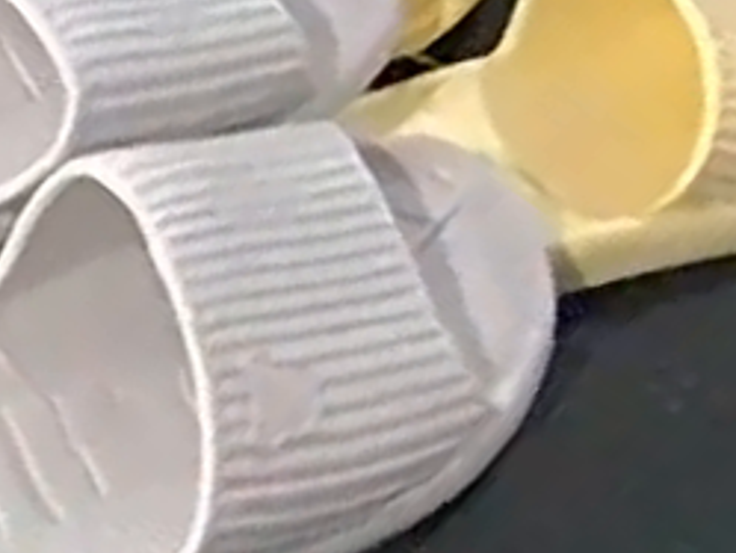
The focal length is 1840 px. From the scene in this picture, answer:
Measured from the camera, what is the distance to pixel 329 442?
45.7cm

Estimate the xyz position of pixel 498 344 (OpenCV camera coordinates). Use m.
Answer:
(0.036, 0.019, 0.525)

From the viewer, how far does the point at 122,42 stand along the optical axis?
0.480m

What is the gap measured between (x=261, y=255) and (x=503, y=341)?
9.4 centimetres

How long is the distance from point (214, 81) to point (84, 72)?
0.128 ft

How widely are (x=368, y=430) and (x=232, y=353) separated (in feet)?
0.136

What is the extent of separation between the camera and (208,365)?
0.443 m

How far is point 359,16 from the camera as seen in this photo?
0.569 meters

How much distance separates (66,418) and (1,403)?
0.67 inches

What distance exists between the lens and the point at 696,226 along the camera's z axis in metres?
0.573

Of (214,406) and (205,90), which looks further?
(205,90)

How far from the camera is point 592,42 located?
2.056 ft

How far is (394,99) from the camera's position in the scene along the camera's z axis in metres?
0.596

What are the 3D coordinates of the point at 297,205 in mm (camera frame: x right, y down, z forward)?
(-18, -18, 478)

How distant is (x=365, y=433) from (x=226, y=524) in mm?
45

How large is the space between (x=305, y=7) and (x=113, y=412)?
0.150m

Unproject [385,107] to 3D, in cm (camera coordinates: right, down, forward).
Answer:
(0.6, -5.4, 59.4)

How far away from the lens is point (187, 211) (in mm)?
457

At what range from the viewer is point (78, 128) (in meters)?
0.465
